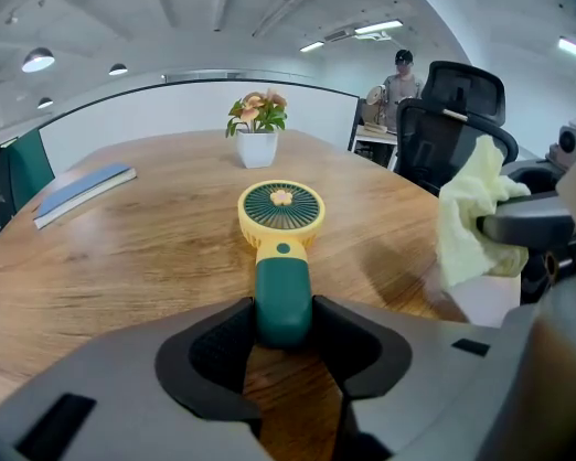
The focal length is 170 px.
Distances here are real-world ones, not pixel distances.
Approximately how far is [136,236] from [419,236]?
35.5 centimetres

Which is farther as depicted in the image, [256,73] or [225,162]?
[256,73]

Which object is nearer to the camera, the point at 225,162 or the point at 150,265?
the point at 150,265

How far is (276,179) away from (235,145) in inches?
10.46

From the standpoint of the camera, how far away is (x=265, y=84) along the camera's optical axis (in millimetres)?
617

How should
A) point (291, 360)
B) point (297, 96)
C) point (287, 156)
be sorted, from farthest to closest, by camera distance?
point (297, 96), point (287, 156), point (291, 360)

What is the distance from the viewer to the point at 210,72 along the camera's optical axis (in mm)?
3461

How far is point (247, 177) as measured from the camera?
27.5cm

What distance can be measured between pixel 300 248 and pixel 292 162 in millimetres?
294

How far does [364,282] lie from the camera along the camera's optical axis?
0.14 meters

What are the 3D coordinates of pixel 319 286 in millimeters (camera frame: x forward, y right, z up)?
(134, 26, -46)

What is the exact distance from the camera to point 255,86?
23.96 inches

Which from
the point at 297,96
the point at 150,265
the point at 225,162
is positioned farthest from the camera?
the point at 297,96

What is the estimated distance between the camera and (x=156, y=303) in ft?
0.33

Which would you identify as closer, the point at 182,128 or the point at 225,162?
the point at 225,162

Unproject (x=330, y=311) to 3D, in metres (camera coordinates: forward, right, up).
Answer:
(0.081, 0.022, -0.042)

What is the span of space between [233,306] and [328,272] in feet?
0.29

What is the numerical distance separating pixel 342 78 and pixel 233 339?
6.48 metres

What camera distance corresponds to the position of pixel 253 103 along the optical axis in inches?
9.43

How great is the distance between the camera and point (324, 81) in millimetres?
4371

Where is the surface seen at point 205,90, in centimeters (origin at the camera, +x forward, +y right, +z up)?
(54.0, -35.7, 60.9)

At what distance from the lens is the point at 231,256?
0.14 metres

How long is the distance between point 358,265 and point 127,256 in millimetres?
227
